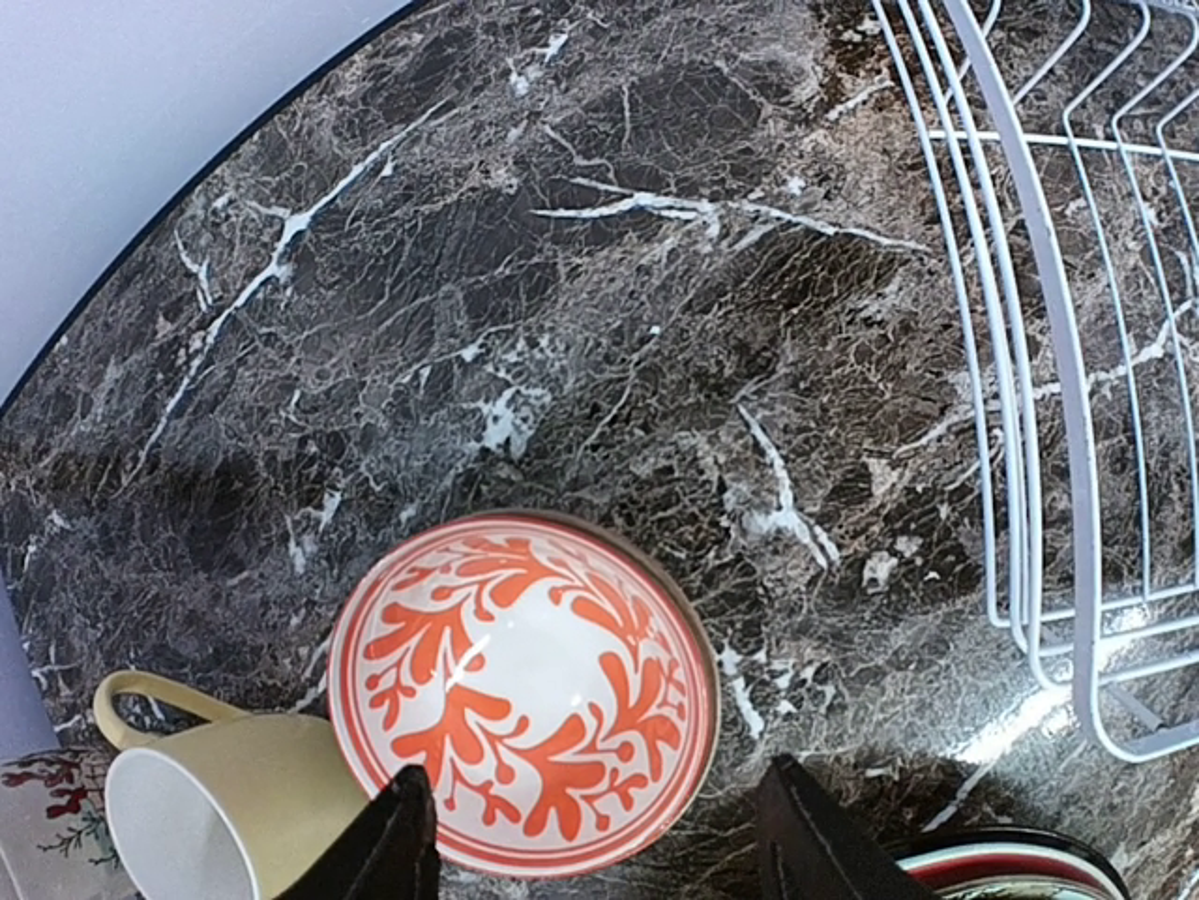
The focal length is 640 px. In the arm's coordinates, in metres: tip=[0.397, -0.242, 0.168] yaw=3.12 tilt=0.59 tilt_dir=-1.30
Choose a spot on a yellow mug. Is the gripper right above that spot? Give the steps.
Yellow mug: pixel (227, 809)
Going straight down, the gripper lands at: (658, 673)
Error right in the picture ≈ -0.132 m
Error up in the picture ≈ -0.048 m
Picture right, in the arm's axes = (cos(yaw), sin(yaw)) = (cos(3.12), sin(3.12)) = (-1.000, 0.022)
Picture up, in the arm's axes = (-sin(yaw), cos(yaw)) = (-0.022, -1.000)
Move = error right · picture right + error up · picture up = -0.132 · (-1.000, 0.022) + (-0.048) · (-0.022, -1.000) = (0.133, 0.045) m
New position = tip + move = (0.397, -0.242) + (0.133, 0.045) = (0.530, -0.197) m
Length of the move = √(0.133² + 0.045²) = 0.140 m
Lined up (within 0.02 m)? 0.140 ≥ 0.02, so no
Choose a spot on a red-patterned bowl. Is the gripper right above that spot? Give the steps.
Red-patterned bowl: pixel (527, 696)
Going straight down, the gripper lands at: (658, 673)
Error right in the picture ≈ -0.050 m
Error up in the picture ≈ -0.014 m
Picture right, in the arm's axes = (cos(yaw), sin(yaw)) = (cos(3.12), sin(3.12)) = (-1.000, 0.022)
Picture up, in the arm's axes = (-sin(yaw), cos(yaw)) = (-0.022, -1.000)
Move = error right · picture right + error up · picture up = -0.050 · (-1.000, 0.022) + (-0.014) · (-0.022, -1.000) = (0.050, 0.013) m
New position = tip + move = (0.397, -0.242) + (0.050, 0.013) = (0.447, -0.229) m
Length of the move = √(0.050² + 0.013²) = 0.052 m
Lined up (within 0.02 m)? 0.052 ≥ 0.02, so no
